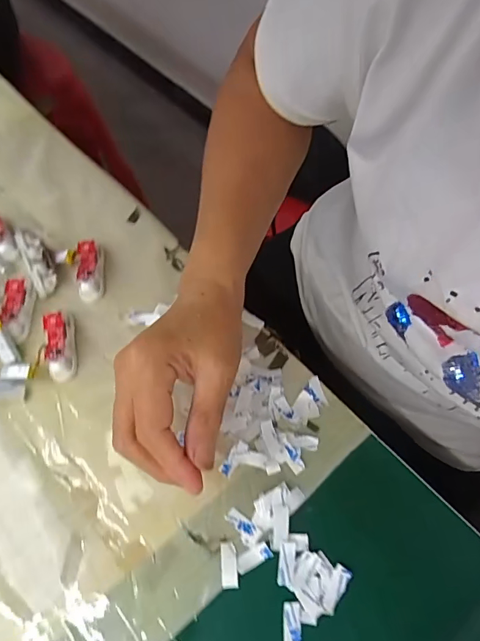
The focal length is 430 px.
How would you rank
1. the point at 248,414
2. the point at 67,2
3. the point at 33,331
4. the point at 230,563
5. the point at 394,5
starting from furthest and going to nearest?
the point at 67,2 > the point at 33,331 > the point at 248,414 > the point at 230,563 > the point at 394,5

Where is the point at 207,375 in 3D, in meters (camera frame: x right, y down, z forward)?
(-0.019, 0.035, 0.256)

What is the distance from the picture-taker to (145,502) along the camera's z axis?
30.1cm

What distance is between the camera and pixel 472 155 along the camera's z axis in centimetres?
21.2

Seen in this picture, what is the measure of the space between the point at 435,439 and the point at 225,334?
286 mm

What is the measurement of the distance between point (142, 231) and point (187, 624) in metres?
0.330

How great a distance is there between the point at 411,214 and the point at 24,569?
1.104ft

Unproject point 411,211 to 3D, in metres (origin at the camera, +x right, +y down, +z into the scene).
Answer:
(0.100, -0.061, 0.253)

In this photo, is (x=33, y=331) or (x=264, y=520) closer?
(x=264, y=520)

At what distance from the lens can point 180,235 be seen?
145.4 cm

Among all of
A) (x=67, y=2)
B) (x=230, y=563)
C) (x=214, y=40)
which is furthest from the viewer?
(x=67, y=2)

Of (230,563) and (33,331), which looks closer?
(230,563)

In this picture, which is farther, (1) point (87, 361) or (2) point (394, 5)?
(1) point (87, 361)

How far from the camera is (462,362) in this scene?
11.78 inches

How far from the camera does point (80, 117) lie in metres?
1.257

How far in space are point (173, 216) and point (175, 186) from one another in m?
0.097

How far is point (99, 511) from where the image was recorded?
29.9cm

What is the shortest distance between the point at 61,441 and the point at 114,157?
120.2cm

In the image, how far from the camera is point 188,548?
0.930 ft

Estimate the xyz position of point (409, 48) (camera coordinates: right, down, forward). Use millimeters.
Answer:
(80, -126, 213)

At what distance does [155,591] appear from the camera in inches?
10.71

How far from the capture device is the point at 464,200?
0.221 metres

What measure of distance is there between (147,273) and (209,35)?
40.57 inches
